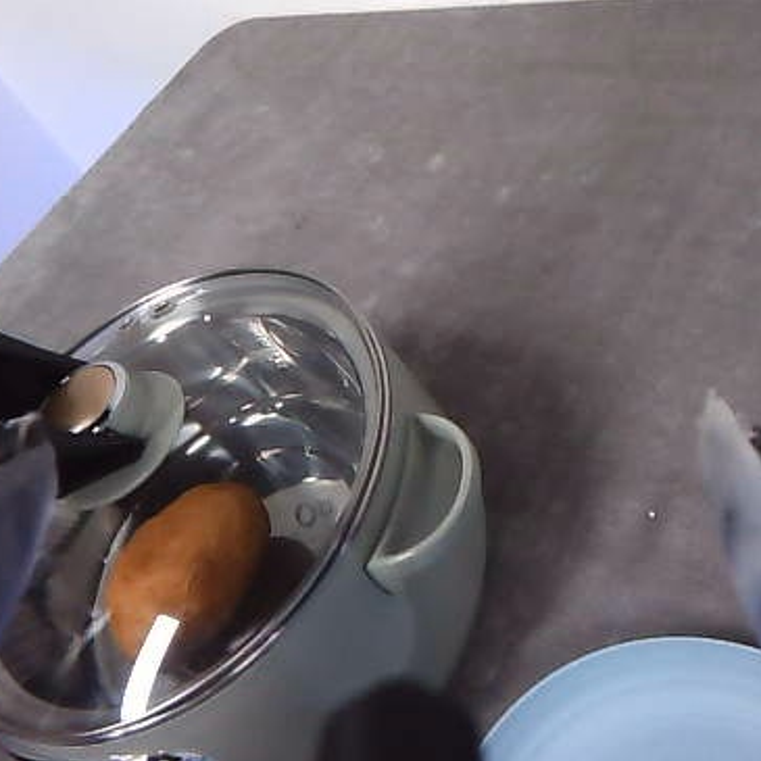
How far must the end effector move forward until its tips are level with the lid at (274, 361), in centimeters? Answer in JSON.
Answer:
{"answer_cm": 33.1}
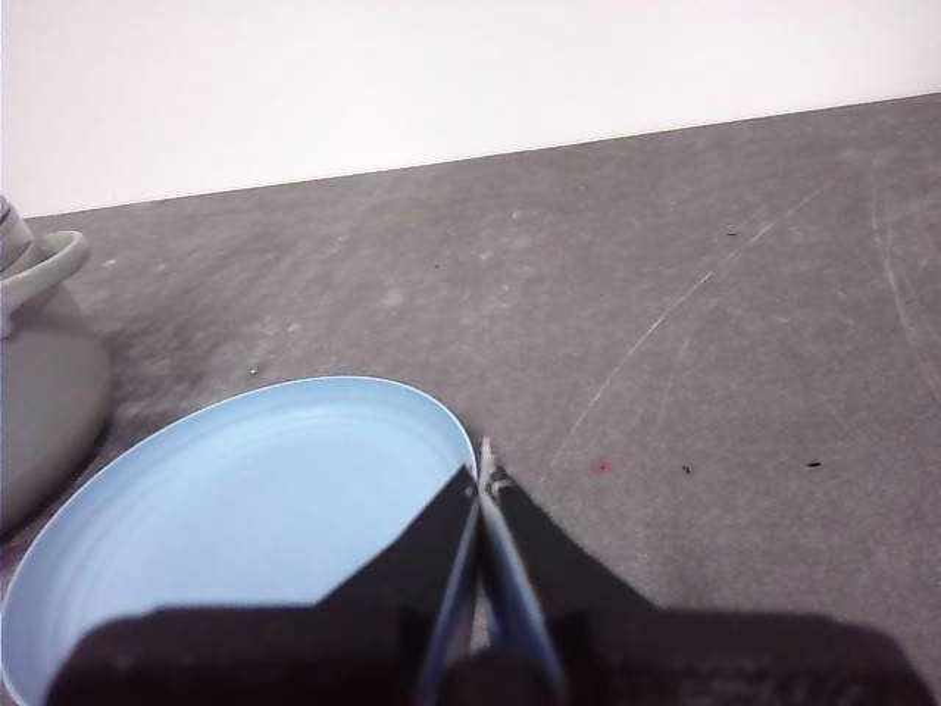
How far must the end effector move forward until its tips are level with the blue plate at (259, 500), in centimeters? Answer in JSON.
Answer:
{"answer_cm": 15.8}
